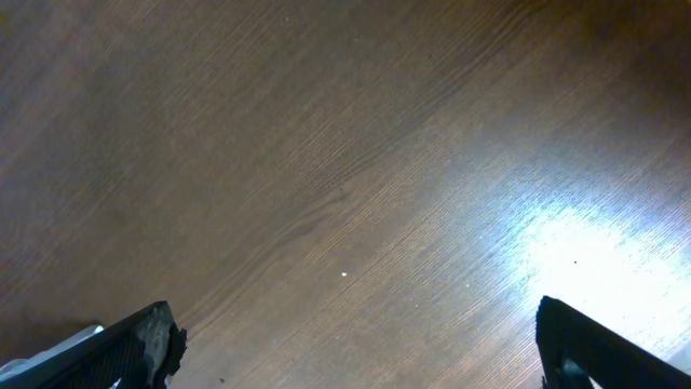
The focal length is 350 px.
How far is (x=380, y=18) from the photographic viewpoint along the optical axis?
1.132 ft

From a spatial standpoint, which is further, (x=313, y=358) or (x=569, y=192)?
(x=313, y=358)

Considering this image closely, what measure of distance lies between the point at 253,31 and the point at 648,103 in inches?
15.78

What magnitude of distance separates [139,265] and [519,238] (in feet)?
1.339

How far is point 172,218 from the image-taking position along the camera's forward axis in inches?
14.70

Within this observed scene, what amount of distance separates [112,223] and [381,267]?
0.294 metres

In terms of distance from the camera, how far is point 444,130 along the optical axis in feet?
1.164

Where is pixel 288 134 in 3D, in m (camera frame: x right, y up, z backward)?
(-0.055, 0.060, -0.361)

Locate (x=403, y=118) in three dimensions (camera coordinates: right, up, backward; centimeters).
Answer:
(6.2, 7.6, -35.5)

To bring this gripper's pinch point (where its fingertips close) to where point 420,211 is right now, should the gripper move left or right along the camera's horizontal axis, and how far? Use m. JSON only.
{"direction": "right", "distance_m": 0.082}

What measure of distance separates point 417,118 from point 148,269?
330mm

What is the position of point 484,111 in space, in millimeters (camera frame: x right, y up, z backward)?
(143, 82, -351)

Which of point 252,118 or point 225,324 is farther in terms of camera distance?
point 225,324

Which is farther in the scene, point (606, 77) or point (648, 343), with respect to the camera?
point (648, 343)

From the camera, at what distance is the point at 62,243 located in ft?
1.245

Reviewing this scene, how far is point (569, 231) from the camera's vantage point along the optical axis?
14.27 inches

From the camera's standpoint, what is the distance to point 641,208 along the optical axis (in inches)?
14.07

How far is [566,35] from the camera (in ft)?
1.117

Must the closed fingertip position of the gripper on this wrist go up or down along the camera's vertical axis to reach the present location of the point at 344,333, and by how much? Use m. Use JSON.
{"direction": "down", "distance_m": 0.119}

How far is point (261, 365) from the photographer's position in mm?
390

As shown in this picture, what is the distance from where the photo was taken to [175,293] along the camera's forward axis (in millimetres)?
383

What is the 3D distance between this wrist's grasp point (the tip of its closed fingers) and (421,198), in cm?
28.2

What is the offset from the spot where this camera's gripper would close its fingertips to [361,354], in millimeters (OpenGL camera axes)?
(21, -144, -291)

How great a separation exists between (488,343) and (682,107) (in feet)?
1.009

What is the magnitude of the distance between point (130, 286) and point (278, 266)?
167 mm
